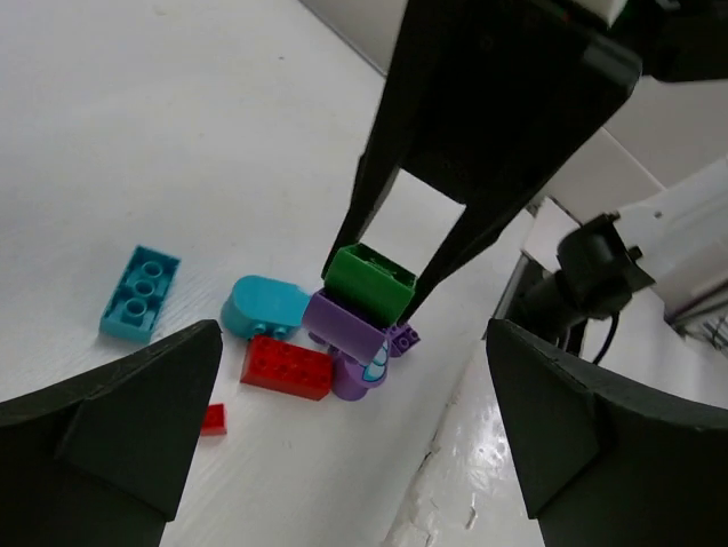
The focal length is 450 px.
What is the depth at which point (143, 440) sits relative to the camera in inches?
3.97

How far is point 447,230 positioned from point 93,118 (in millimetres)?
389

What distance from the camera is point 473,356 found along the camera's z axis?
456 mm

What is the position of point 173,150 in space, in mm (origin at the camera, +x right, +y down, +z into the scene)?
(-175, -113, 410)

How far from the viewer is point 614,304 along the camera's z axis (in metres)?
0.45

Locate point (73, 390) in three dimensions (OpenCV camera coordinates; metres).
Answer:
(-0.057, 0.023, 0.088)

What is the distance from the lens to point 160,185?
0.38m

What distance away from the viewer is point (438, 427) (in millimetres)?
389

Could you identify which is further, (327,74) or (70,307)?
(327,74)

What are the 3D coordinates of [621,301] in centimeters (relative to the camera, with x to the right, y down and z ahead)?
(25.8, 2.8, 44.3)

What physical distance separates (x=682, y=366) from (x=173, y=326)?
0.73 metres

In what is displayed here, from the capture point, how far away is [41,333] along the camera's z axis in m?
0.28

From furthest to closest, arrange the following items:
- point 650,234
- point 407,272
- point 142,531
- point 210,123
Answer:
point 210,123, point 650,234, point 407,272, point 142,531

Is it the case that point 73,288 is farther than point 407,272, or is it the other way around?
point 73,288

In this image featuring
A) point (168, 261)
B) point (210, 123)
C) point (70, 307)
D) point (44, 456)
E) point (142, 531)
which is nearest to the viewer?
point (44, 456)

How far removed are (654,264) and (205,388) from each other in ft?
1.40

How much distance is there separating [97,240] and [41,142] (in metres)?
0.10

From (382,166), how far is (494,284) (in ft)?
1.31

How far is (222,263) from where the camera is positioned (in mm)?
370

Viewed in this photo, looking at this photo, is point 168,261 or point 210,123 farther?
point 210,123

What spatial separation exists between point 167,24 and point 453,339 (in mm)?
474

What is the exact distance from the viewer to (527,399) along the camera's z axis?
11.1cm

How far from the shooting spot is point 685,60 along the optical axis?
216 mm
